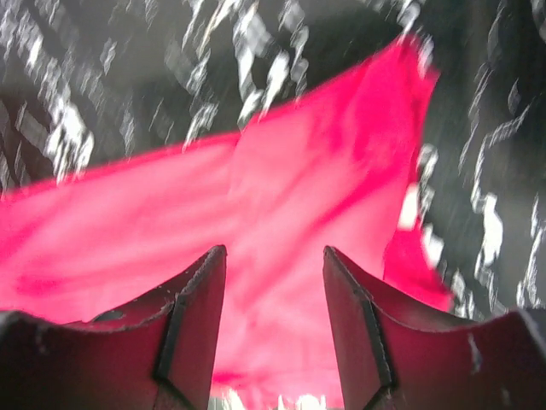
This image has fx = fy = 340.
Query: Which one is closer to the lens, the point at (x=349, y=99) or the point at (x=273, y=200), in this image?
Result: the point at (x=349, y=99)
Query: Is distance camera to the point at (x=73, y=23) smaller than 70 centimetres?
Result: yes
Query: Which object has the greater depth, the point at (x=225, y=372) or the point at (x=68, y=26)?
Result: the point at (x=225, y=372)
